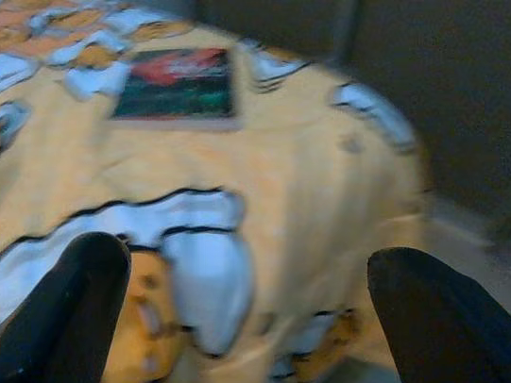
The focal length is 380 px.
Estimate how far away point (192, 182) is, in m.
0.36
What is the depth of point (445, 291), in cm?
7.5
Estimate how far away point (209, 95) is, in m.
0.46
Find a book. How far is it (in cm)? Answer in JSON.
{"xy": [177, 85], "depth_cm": 47.6}
